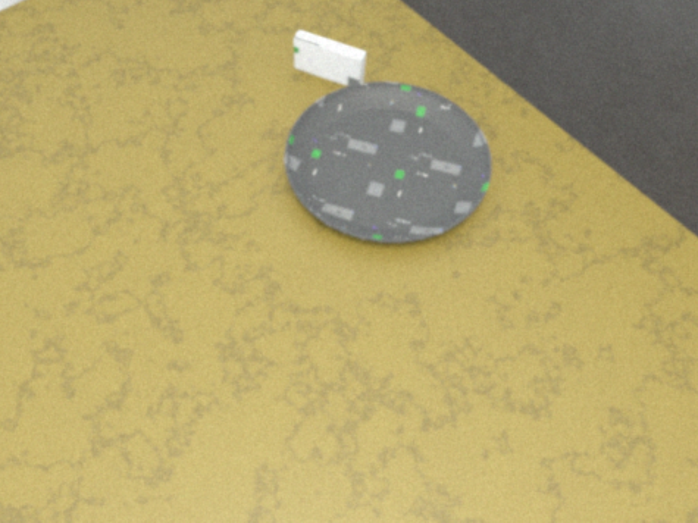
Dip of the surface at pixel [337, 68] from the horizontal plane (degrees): 90
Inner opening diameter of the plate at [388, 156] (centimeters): 22.1
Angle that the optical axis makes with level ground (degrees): 56
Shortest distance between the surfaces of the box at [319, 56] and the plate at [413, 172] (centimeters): 0.8
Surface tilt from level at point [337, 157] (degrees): 0
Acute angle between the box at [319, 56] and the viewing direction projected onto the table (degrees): 70
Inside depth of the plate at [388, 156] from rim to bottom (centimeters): 1.6
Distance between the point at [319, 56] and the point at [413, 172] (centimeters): 18.3
